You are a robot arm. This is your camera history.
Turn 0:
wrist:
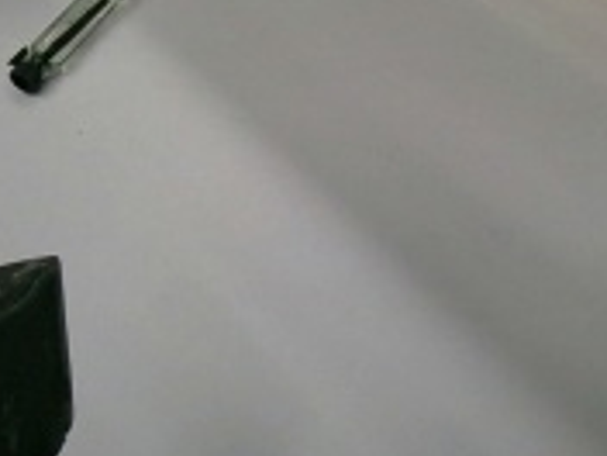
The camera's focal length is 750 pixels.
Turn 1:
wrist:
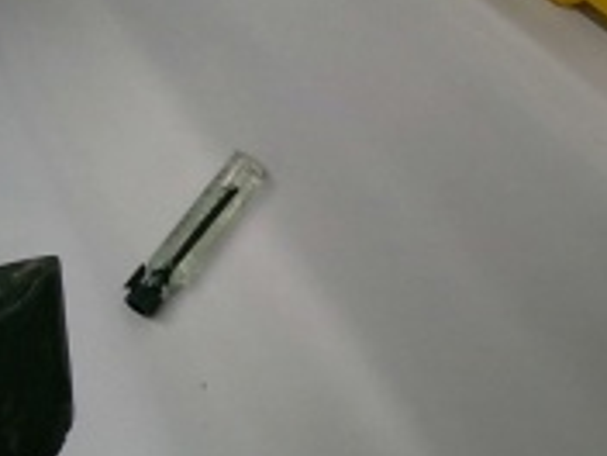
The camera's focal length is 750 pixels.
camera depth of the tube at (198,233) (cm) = 20
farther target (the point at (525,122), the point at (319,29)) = point at (319,29)
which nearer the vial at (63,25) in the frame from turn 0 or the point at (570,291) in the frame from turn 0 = point at (570,291) in the frame from turn 0
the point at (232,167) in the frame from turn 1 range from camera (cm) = 21
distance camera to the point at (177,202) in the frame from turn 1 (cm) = 22
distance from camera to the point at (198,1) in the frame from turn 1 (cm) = 27
